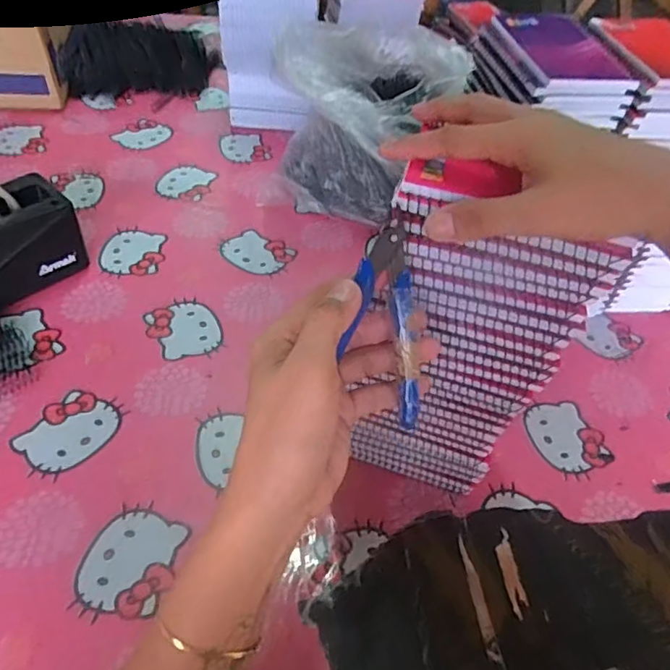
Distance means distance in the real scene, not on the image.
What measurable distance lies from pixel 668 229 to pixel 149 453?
0.43m

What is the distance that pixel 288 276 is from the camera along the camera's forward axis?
2.219ft

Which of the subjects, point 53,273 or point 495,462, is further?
point 53,273

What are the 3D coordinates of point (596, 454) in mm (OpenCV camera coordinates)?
(254, 116, 553)

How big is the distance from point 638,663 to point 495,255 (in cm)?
34.3

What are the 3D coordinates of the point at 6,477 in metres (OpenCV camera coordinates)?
(-0.279, 0.121, 0.483)

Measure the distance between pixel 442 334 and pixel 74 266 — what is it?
462mm

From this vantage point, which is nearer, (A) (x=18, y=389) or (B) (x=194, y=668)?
(B) (x=194, y=668)

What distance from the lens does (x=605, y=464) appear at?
54.8 centimetres

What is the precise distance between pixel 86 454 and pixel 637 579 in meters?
0.48

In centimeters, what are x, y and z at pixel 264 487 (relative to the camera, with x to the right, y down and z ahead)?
(-3.2, 6.9, 25.8)

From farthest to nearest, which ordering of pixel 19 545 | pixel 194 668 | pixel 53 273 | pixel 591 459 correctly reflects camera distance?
pixel 53 273, pixel 591 459, pixel 19 545, pixel 194 668

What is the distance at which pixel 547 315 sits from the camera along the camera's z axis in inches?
13.44

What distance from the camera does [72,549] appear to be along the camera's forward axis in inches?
17.64

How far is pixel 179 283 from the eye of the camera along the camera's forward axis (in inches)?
25.88

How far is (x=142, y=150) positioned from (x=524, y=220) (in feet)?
2.31

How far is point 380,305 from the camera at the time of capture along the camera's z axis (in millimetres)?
334

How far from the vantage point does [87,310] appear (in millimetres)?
616

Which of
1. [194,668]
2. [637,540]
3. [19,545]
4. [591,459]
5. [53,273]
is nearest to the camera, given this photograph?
[194,668]

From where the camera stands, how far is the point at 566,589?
18.20 inches

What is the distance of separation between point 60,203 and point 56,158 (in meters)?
0.26

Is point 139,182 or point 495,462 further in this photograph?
point 139,182

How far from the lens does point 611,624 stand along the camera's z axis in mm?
448
